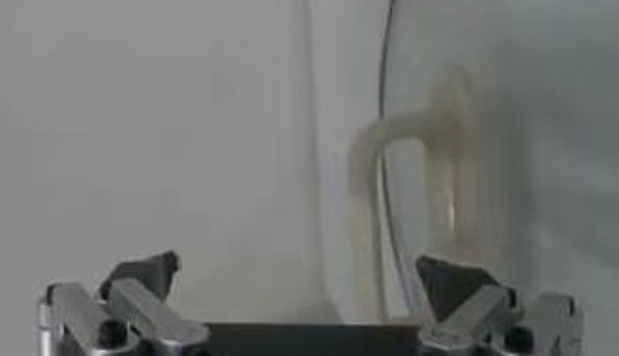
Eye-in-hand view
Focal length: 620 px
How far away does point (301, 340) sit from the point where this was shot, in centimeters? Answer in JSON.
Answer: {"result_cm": 16.5}
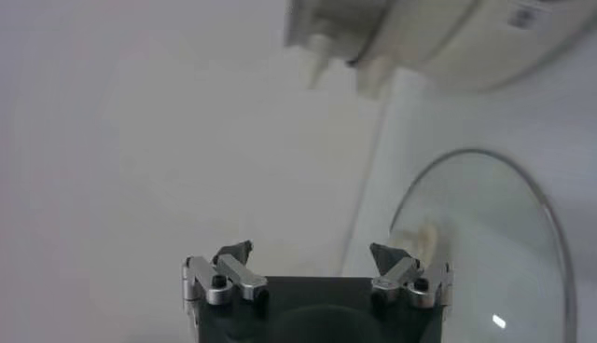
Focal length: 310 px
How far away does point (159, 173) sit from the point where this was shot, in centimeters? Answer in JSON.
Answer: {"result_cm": 59.7}
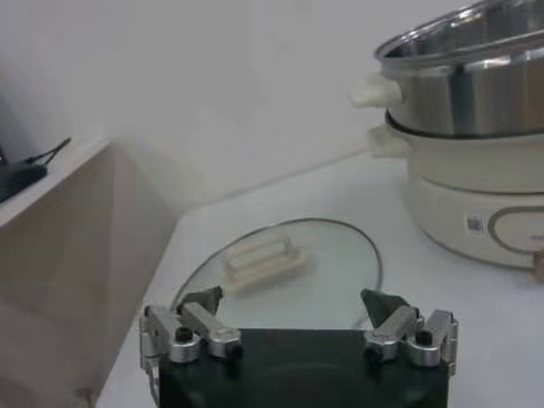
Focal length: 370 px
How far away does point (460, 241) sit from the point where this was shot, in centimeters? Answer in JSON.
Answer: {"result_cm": 37.6}
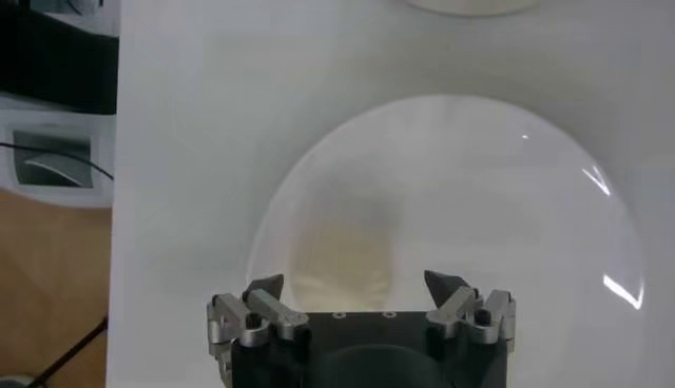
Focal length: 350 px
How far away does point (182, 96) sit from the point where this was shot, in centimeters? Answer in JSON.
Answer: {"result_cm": 28.2}
